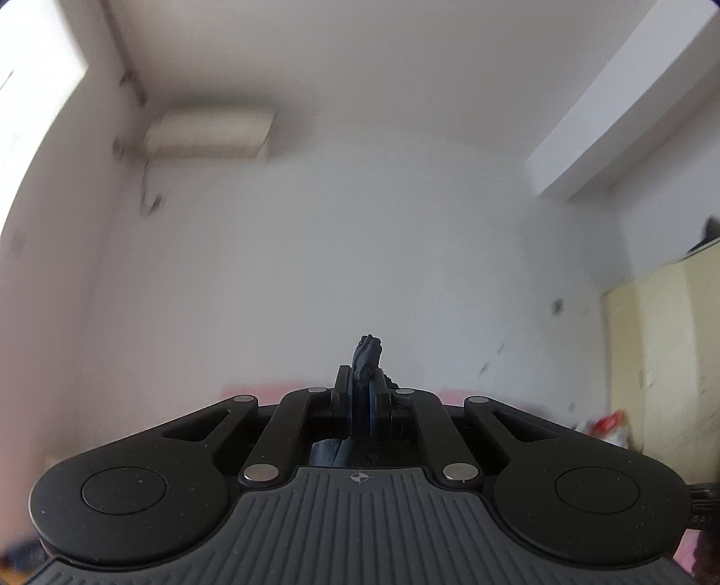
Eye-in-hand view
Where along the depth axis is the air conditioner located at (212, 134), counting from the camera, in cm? 141.0 centimetres
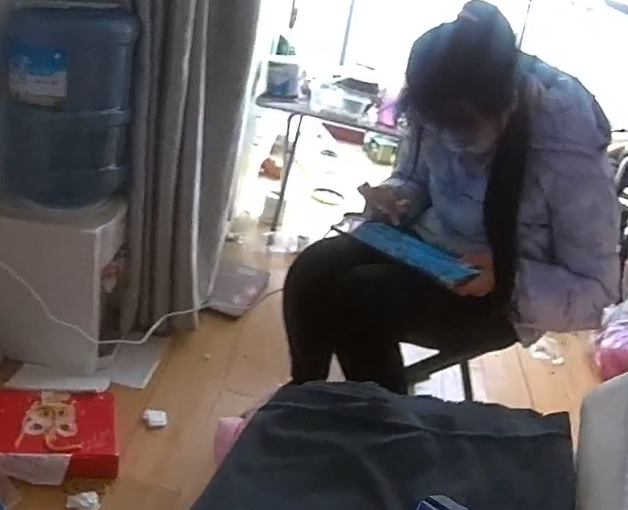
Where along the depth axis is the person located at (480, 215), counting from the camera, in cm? 104.4 centimetres
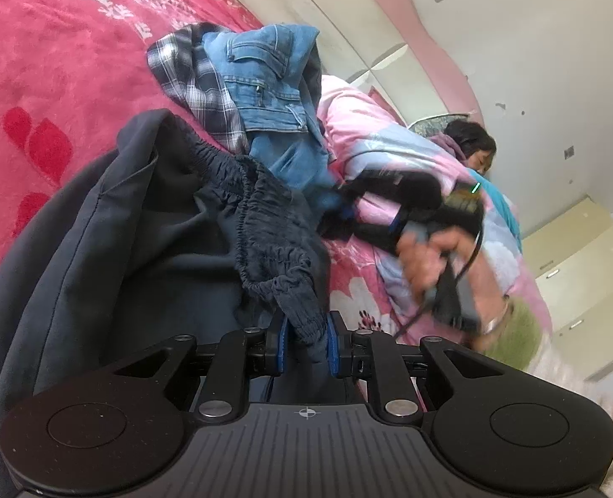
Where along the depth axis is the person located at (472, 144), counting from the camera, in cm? 98.6 centimetres
